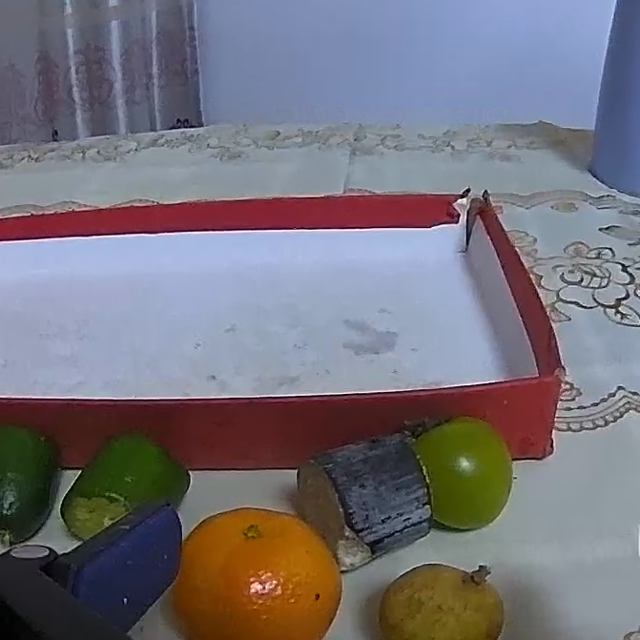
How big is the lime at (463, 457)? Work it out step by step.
Actual span: about 3.4 cm
Endpoints: (453, 420), (483, 525)
Span in pixels = sqrt((483 - 453)^2 + (525 - 420)^2) = 109 px
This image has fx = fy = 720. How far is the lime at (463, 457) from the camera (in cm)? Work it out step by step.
Distance = focal length * actual span / span in pixels = 720 * 3.4 / 109 = 22.5 cm
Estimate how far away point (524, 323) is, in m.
0.30
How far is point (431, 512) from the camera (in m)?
0.21
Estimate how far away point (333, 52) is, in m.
1.25
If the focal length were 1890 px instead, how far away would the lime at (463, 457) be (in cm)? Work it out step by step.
Distance = focal length * actual span / span in pixels = 1890 * 3.4 / 109 = 59.0 cm
